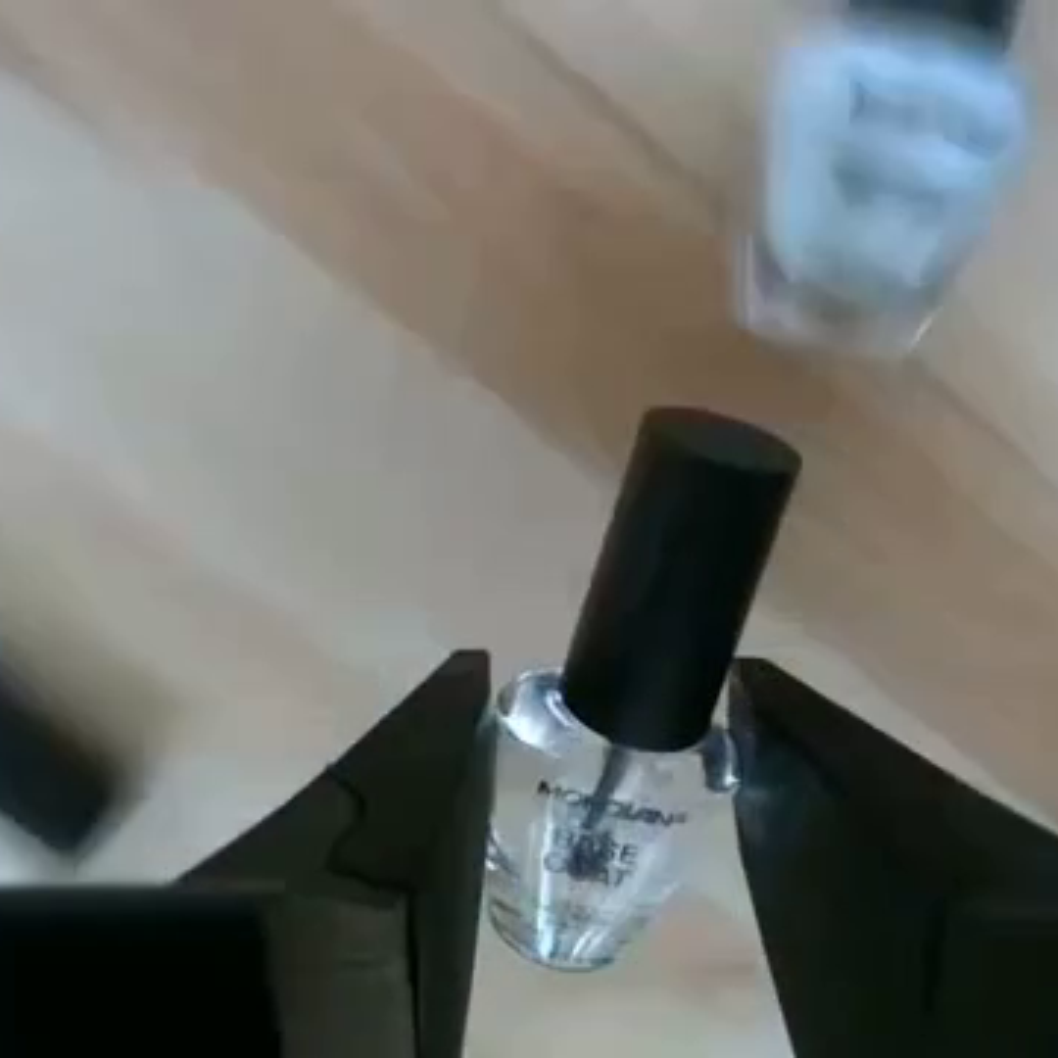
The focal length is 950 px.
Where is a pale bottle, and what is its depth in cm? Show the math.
Location: (883, 148)
Endpoints: (760, 149), (1004, 190)
Size in pixels = √((1004 - 760)² + (190 - 149)²) = 247 px
Physical size ≈ 2.8 cm
Depth = focal length × physical size / size in pixels = 950 × 2.8 / 247 = 10.8 cm
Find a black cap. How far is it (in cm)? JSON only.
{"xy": [615, 733], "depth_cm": 8.8}
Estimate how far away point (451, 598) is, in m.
0.13
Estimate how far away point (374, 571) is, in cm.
13.2
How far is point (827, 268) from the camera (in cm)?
10.6
